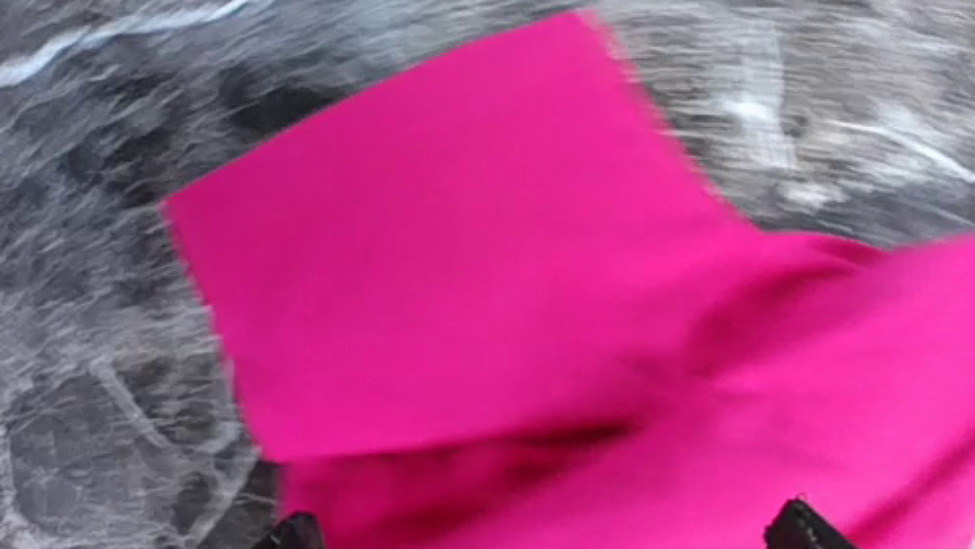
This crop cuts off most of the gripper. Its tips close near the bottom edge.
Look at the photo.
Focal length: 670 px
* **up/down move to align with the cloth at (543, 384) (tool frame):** Down 5.6 cm.
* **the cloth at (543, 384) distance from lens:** 21.1 cm.
